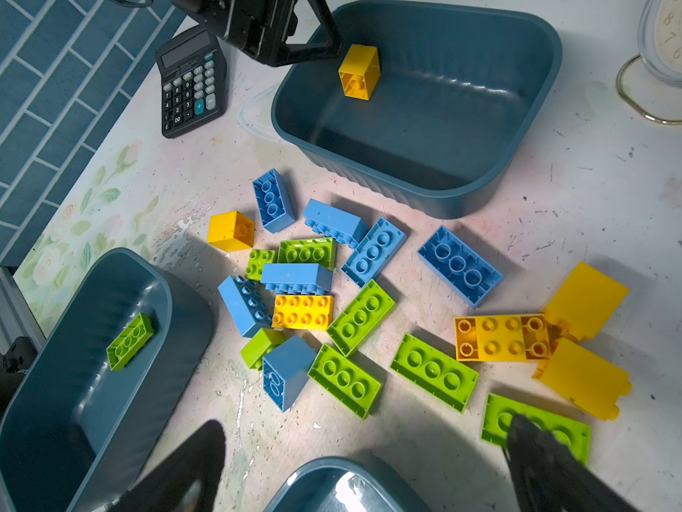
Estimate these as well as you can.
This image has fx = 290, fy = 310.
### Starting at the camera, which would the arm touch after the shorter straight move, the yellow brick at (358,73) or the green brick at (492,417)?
the green brick

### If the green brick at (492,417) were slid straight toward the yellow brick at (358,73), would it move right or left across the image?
left

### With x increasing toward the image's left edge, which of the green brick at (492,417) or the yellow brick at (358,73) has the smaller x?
the green brick

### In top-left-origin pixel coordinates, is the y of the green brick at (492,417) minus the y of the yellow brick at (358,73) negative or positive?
positive

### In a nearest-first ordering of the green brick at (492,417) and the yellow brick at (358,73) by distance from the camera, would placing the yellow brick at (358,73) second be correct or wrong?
correct

